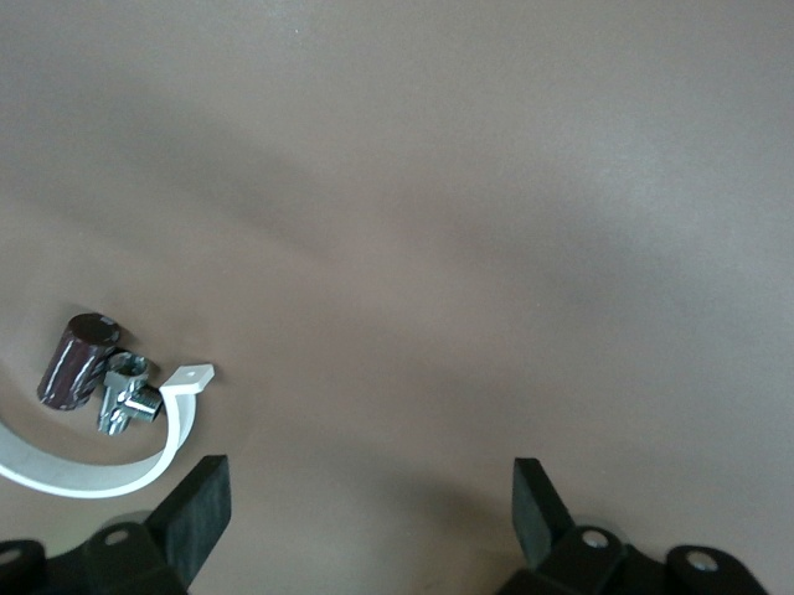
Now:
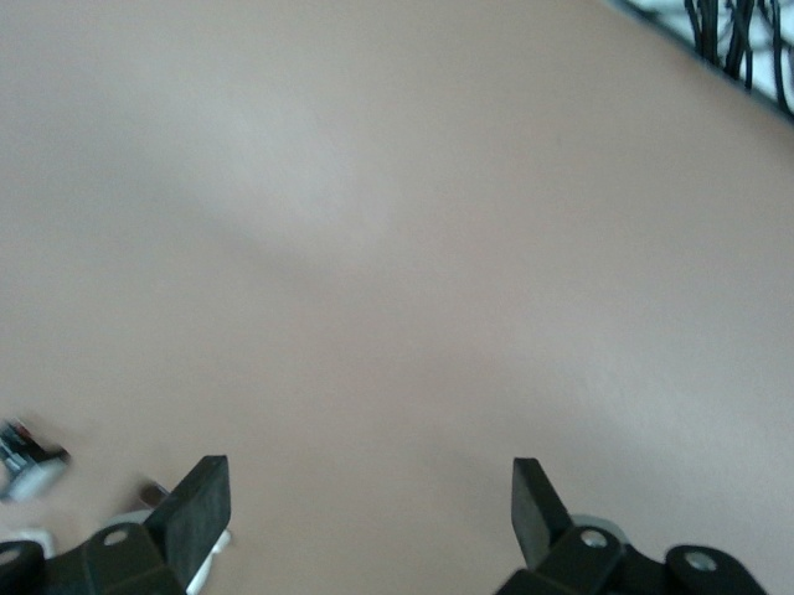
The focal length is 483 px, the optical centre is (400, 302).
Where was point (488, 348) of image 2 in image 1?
[597, 57]
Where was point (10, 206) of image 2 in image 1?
out of view
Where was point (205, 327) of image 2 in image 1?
[101, 52]
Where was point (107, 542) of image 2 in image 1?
on the gripper
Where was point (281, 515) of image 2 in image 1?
[282, 340]
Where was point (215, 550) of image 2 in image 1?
[200, 391]
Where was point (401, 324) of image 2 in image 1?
[447, 18]
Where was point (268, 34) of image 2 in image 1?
out of view
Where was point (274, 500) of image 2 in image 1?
[270, 322]
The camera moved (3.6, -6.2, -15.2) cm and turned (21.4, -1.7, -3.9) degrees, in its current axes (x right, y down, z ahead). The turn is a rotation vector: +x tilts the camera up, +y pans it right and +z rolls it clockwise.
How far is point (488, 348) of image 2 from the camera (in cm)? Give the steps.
Match in image 1: (597, 57)
Lens distortion: small
With the camera's turn undone = (597, 57) rotated by (-21.4, 1.7, 3.9) degrees = (602, 266)
Disparity in x = 602 - 488 = 114 px
Pixels from centre = 602 - 400 = 202 px
Depth = (focal length × move right - pixels from centre × move ahead) / disparity = (483 × 3.6 - 202 × (-15.2)) / 114 = (1738.8 - (-3070.4)) / 114 = 4809.2 / 114 = 42.2 cm
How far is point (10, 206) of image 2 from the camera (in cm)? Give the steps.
Match in image 1: out of view, so can't triangulate
Depth by eye ≈ 43.3 cm
